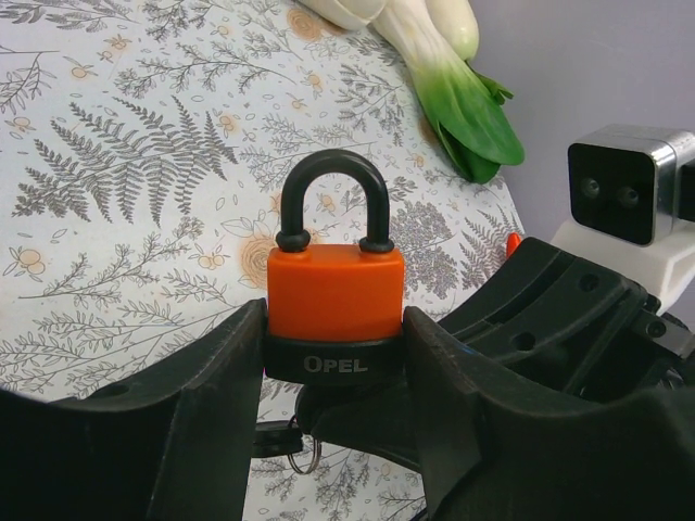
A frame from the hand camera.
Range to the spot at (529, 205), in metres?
0.577 metres, roughly.
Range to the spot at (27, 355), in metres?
0.239 metres, roughly.
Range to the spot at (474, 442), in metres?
0.074 metres, roughly.
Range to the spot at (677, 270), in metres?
0.164 metres, roughly.
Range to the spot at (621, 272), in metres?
0.175 metres, roughly.
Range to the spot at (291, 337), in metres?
0.132 metres, roughly.
